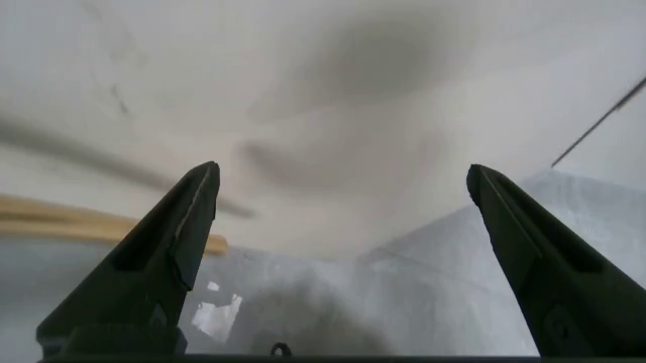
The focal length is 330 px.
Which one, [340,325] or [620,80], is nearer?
[620,80]

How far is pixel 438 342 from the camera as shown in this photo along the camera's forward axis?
609 mm

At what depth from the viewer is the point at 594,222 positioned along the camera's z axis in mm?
608

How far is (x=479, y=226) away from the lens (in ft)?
2.165

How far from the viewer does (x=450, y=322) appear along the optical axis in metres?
0.614

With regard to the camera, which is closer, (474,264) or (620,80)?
(620,80)

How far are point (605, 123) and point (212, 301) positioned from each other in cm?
80.2

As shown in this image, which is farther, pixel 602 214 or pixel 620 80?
pixel 602 214

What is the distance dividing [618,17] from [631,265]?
52.2 centimetres

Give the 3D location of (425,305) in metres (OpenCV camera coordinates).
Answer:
(0.200, 0.241, 0.637)

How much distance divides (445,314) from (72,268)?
0.782 metres

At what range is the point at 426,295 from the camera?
642 millimetres

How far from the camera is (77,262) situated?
720 millimetres

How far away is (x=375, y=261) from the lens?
69.1 cm

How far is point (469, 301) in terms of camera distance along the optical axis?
616 mm

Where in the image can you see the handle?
(61, 218)

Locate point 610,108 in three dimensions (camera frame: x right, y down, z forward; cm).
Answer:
(31.5, -7.9, 36.0)

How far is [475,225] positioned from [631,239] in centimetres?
25.4
